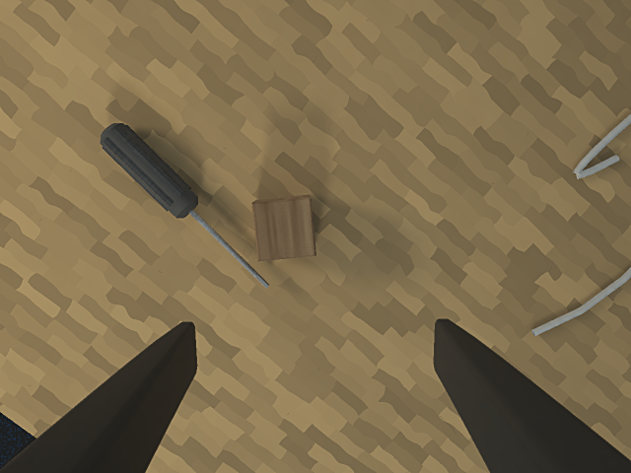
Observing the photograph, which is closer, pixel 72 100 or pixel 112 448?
pixel 112 448

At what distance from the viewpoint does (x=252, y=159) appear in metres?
0.31

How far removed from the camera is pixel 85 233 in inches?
12.31

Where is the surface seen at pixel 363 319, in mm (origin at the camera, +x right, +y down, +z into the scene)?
(32, 56, 326)

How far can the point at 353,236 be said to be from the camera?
318 millimetres

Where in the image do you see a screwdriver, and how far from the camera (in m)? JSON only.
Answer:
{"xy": [160, 180], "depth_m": 0.291}

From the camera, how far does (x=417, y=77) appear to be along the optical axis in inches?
12.02

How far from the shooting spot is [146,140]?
30.6 centimetres

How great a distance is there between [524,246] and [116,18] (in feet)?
0.96

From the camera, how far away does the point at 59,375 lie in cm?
32.5

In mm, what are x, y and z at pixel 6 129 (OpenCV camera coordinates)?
(-192, -66, 303)

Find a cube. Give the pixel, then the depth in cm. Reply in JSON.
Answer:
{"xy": [284, 228], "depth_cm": 28.1}

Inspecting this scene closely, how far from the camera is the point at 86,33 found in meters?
0.30

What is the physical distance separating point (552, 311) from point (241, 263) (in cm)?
21.0

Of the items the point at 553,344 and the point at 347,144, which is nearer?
the point at 347,144

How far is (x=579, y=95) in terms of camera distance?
31.0cm

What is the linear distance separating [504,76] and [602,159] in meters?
0.09

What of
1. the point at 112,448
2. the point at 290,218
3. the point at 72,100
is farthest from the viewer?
the point at 72,100

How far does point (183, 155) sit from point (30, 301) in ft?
0.46
